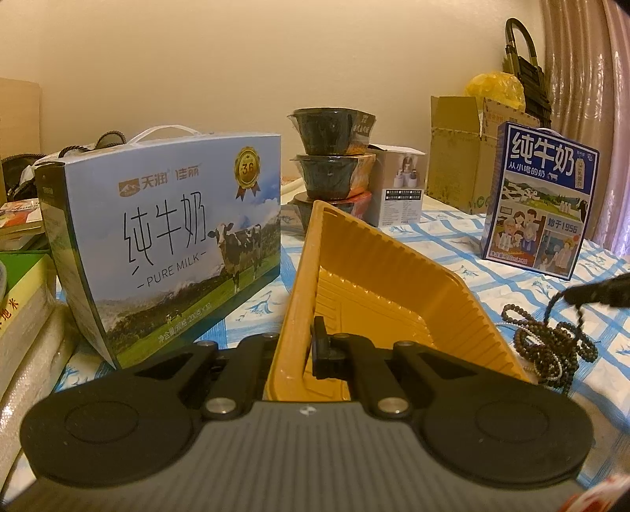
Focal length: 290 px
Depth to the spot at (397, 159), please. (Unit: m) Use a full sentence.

The spot at (397, 159) has a depth from the camera of 0.625 m.

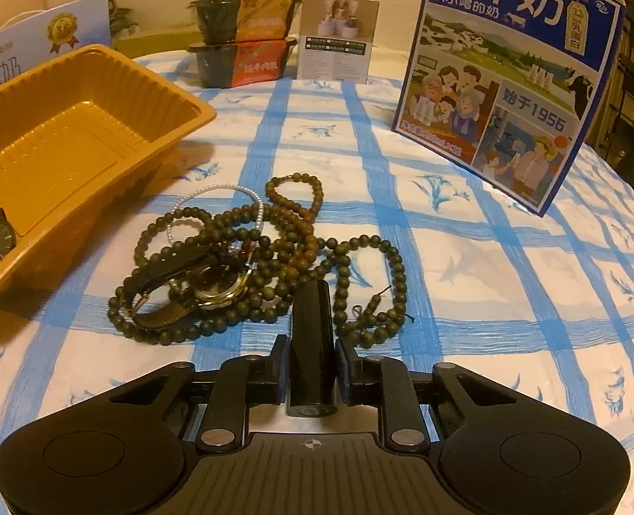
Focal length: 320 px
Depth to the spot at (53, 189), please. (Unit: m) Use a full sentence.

The spot at (53, 189) has a depth from the camera of 0.223 m.

